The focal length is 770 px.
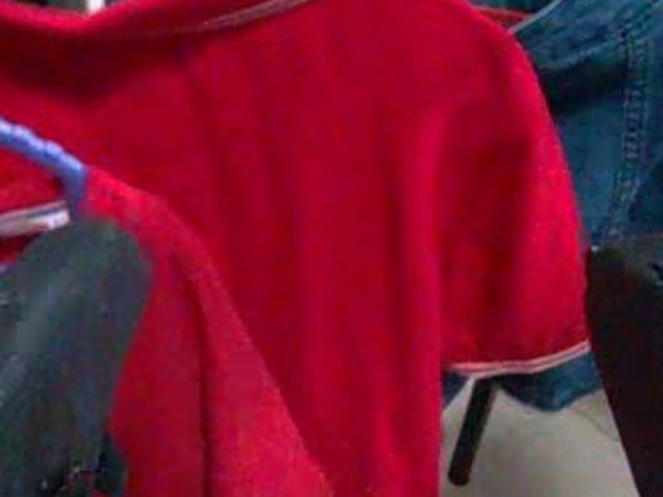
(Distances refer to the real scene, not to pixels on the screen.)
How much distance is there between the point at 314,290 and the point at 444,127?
10.9 centimetres

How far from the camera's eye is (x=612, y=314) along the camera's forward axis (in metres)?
0.095

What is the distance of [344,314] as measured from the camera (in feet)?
1.327

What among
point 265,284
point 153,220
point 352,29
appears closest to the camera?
point 153,220

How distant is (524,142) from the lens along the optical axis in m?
0.348

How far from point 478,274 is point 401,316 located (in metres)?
0.045

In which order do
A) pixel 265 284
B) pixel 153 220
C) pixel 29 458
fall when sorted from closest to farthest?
pixel 29 458, pixel 153 220, pixel 265 284

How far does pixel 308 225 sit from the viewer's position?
365 mm

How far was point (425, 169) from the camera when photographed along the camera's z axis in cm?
35.0

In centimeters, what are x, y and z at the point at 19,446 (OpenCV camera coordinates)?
(-2.6, 1.7, 6.5)

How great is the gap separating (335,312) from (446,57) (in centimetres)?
14.8

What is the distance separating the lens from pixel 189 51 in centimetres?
29.7

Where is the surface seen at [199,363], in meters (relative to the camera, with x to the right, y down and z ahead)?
(-0.041, 0.036, 0.242)

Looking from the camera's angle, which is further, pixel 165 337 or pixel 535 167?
pixel 535 167

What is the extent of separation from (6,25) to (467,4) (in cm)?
17.8

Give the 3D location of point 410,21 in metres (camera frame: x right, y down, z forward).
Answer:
(0.032, -0.091, 0.305)

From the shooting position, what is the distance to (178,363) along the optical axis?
24.0cm

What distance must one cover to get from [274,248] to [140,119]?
0.311 feet

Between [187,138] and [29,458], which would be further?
[187,138]

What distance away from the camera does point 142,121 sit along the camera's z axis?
318 mm

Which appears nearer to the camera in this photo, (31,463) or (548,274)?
(31,463)

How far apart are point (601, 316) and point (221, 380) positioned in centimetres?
16.6

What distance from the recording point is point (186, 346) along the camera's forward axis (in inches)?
9.31
